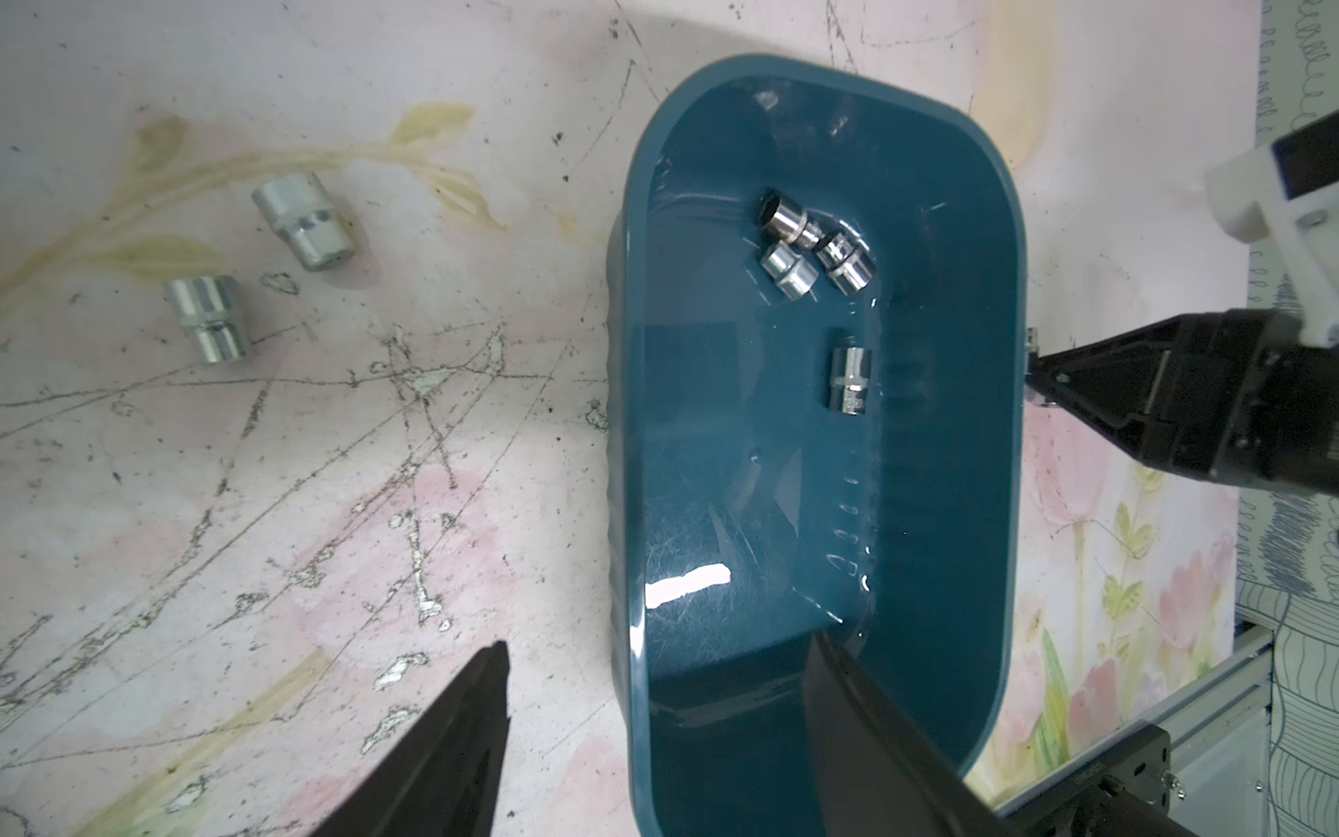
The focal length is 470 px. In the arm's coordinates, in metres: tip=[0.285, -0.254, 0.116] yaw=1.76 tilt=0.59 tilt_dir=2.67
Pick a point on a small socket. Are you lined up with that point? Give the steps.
Small socket: pixel (295, 204)
Going straight down, the gripper lands at: (564, 538)
Offset right in the image: about -0.082 m
Offset up in the image: about 0.105 m
Image right, in the arm's axes = (cos(yaw), sin(yaw)) = (cos(1.76), sin(1.76)) = (-0.188, 0.982)
Image up, in the arm's axes = (-sin(yaw), cos(yaw)) = (-0.982, -0.188)
Move = offset right * image right + offset up * image up = -0.082 * (-0.188, 0.982) + 0.105 * (-0.982, -0.188) = (-0.088, -0.100) m
Goal = tip + move = (0.285, -0.254) + (-0.088, -0.100) = (0.197, -0.354) m
Distance to move = sqrt((-0.088)^2 + (-0.100)^2) = 0.133 m
Lined up (within 0.02 m)? 0.133 >= 0.02, so no
